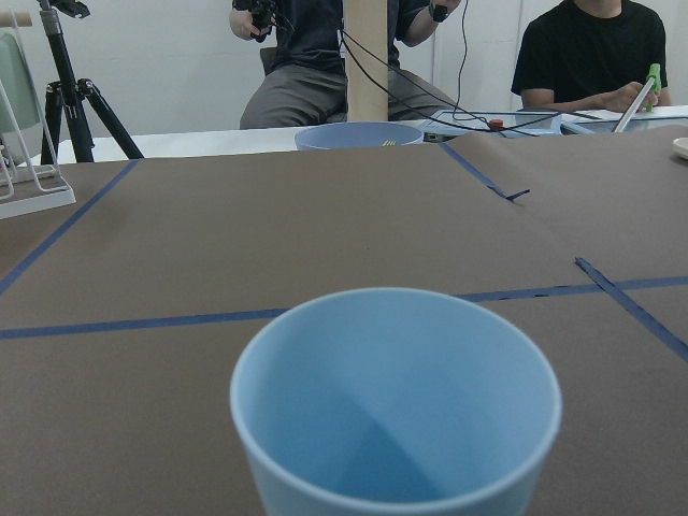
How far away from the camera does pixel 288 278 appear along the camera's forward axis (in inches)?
13.60

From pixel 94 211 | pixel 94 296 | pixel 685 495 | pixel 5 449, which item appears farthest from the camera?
pixel 94 211

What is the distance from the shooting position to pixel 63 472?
0.20 meters

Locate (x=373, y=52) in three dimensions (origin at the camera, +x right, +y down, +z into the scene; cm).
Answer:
(6.7, -48.5, 116.0)

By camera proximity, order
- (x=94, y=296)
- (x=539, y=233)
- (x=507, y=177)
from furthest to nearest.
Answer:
(x=507, y=177) > (x=539, y=233) > (x=94, y=296)

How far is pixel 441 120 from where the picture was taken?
3.481 ft

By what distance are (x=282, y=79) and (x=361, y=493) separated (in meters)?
1.42

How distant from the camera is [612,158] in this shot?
0.58 m

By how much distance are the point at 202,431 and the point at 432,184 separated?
369 millimetres

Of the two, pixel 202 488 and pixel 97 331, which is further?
pixel 97 331

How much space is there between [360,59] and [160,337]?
1021 millimetres

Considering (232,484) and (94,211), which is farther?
(94,211)

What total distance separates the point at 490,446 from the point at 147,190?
0.48 meters

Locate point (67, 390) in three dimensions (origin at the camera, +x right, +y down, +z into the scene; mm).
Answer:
(-139, 65, 249)

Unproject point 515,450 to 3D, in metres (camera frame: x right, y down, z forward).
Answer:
(0.044, 0.049, 0.130)

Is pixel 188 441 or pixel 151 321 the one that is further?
pixel 151 321

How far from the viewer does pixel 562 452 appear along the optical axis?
20.4 centimetres

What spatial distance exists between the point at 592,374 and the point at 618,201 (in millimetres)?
269

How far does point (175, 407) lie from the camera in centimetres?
23.6

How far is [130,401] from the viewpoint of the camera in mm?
240

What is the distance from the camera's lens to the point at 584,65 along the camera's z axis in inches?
60.52

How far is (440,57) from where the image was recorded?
2412 mm

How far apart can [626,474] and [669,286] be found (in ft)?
0.57
